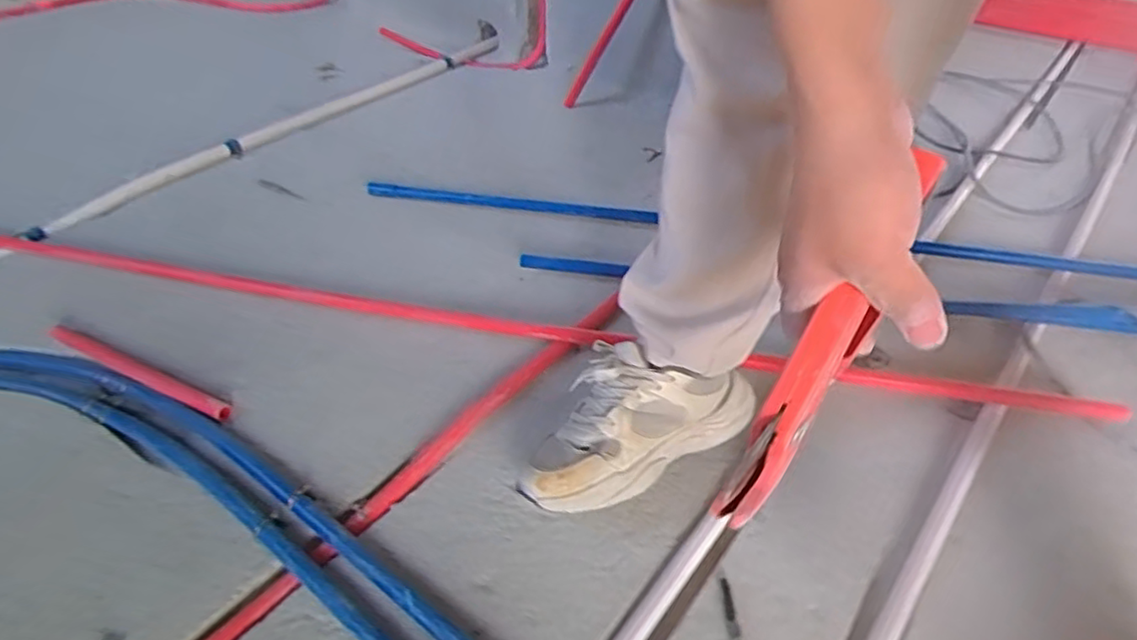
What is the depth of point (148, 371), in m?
0.82
